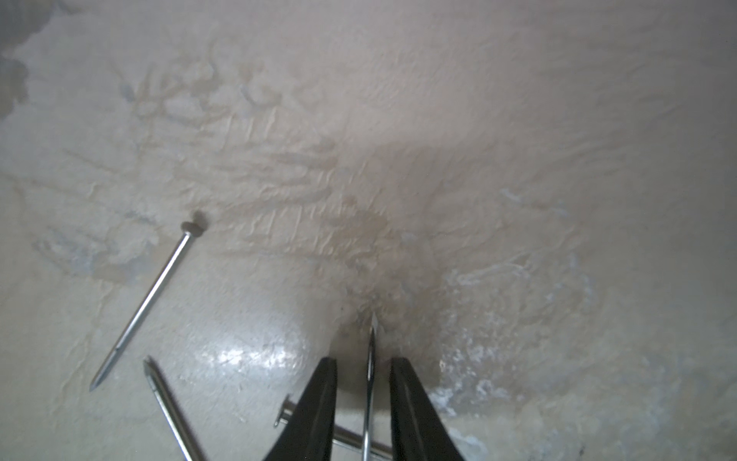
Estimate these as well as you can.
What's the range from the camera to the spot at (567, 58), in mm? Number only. 85
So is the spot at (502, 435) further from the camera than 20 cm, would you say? No
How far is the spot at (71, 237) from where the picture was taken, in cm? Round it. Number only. 9
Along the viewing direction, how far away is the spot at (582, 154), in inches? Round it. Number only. 3
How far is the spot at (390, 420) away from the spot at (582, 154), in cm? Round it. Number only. 11
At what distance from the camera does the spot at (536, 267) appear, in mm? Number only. 94
